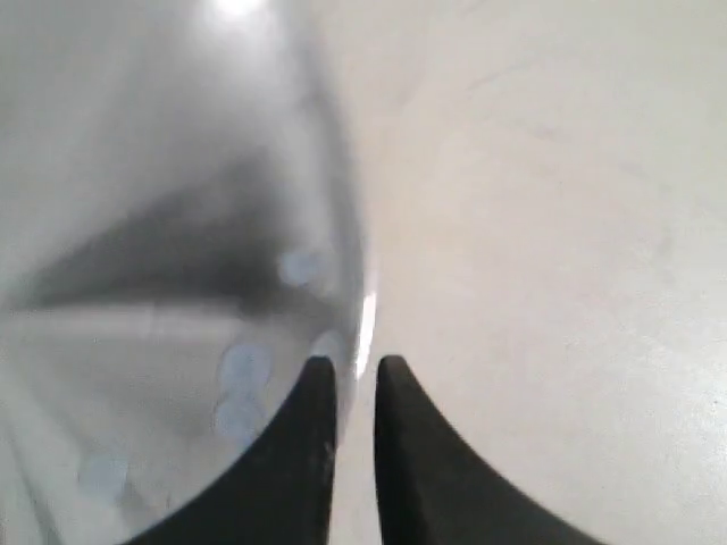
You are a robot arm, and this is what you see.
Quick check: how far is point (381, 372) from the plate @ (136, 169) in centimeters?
8

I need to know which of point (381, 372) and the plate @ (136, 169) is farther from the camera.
plate @ (136, 169)

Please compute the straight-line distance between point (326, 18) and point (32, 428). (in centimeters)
13

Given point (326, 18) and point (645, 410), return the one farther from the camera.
point (645, 410)

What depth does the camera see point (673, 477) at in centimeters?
21

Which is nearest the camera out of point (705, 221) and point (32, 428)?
point (32, 428)

